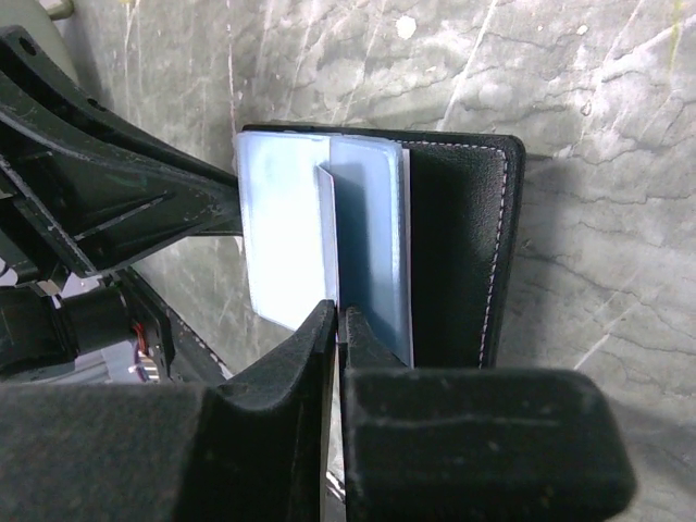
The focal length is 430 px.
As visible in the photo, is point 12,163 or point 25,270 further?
point 25,270

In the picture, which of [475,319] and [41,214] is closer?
[475,319]

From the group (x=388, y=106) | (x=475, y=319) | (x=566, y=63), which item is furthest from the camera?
(x=388, y=106)

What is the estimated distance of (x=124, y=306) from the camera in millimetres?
443

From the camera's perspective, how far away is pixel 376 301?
14.8 centimetres

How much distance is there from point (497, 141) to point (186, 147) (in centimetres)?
23.0

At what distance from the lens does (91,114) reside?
0.196 meters

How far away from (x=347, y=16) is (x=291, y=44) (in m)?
0.036

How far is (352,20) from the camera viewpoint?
15.2 cm

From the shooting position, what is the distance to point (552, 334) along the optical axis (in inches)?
4.89

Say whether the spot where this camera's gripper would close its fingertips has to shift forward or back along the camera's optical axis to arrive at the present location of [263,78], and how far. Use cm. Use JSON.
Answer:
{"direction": "forward", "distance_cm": 5.1}

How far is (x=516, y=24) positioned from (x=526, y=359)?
3.77 inches

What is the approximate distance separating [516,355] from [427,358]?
0.029m

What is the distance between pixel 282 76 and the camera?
0.621ft

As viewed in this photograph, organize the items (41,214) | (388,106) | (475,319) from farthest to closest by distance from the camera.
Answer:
(41,214) → (388,106) → (475,319)

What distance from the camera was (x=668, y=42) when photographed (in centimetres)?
9.0

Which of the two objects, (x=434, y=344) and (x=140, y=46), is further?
(x=140, y=46)

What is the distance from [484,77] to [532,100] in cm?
1.6

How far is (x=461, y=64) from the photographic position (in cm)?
12.5

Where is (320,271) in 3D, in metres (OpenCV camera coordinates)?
(-0.015, 0.006, 0.181)

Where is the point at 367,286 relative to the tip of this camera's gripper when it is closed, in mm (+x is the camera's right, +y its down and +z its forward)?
(7, -7, 1)

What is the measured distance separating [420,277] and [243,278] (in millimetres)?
156

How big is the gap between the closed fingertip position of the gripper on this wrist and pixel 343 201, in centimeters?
3.7

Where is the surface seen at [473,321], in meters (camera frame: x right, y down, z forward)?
(0.035, 0.019, 0.128)

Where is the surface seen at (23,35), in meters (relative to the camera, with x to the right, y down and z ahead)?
(-0.144, -0.097, 0.184)

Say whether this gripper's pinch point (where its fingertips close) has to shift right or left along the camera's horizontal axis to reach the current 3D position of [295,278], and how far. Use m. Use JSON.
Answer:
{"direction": "left", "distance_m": 0.025}

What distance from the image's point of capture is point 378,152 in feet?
0.449
